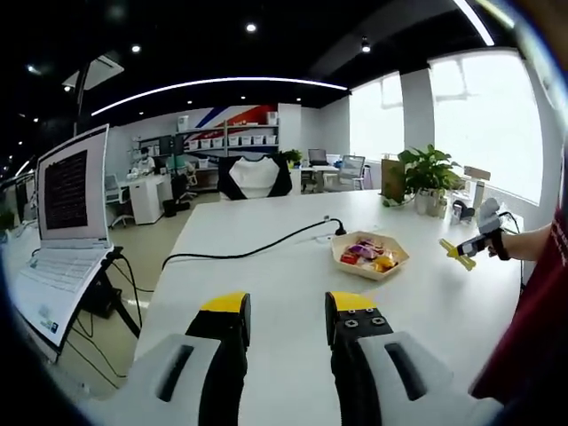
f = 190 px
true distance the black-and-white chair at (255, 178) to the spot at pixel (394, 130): 9.2 ft
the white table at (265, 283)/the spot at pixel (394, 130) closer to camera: the white table at (265, 283)
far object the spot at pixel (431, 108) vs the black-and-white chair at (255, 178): the spot at pixel (431, 108)
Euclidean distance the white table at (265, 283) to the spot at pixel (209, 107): 17.6 ft
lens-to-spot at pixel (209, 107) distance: 14.0 ft
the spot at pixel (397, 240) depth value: 1.8 ft
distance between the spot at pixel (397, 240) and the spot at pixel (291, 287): 1.3 ft
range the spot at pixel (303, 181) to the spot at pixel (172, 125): 12.7 ft
